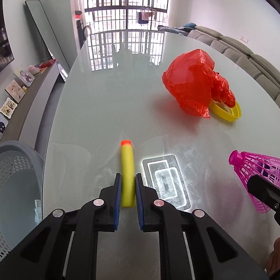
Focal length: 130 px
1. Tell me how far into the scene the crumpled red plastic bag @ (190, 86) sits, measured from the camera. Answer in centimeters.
approx. 14.8 cm
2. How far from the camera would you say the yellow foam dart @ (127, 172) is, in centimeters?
approx. 12.2 cm
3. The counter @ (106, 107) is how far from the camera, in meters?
approx. 0.188 m
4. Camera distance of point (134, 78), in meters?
approx. 0.244 m
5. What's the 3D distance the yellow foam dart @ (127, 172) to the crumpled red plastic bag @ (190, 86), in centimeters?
approx. 12.7 cm
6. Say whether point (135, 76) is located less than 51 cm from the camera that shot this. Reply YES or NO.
YES
